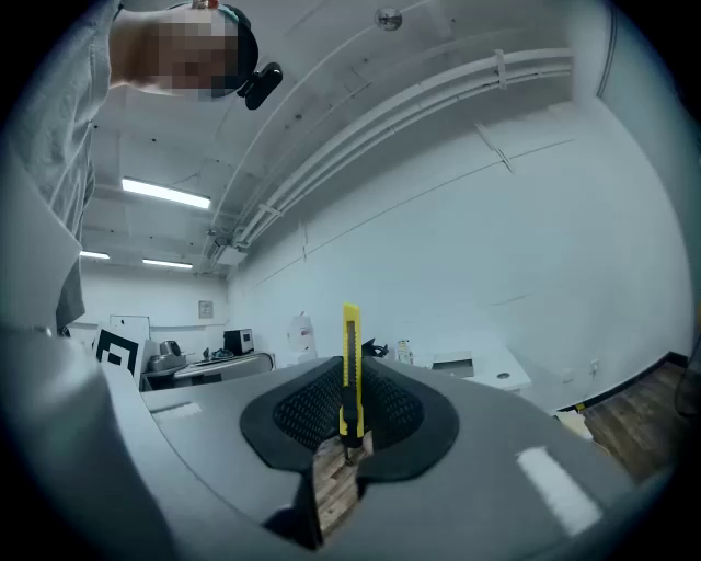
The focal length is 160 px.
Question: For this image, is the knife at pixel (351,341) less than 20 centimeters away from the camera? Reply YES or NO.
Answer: YES

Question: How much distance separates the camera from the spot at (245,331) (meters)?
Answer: approximately 2.734 meters

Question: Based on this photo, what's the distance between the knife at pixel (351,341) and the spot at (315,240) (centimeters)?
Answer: approximately 216.8 centimeters

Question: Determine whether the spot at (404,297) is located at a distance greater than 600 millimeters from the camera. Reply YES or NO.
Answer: YES

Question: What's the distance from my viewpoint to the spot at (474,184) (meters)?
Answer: approximately 1.074 meters

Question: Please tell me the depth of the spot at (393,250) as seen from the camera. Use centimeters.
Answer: approximately 147.7 centimeters

